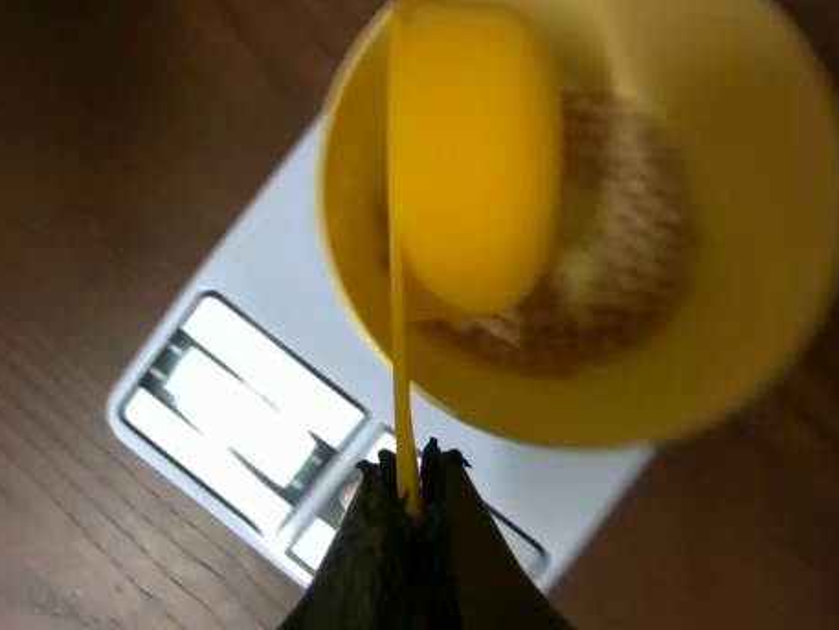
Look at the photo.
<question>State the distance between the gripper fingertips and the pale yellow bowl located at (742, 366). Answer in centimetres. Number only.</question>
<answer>9.3</answer>
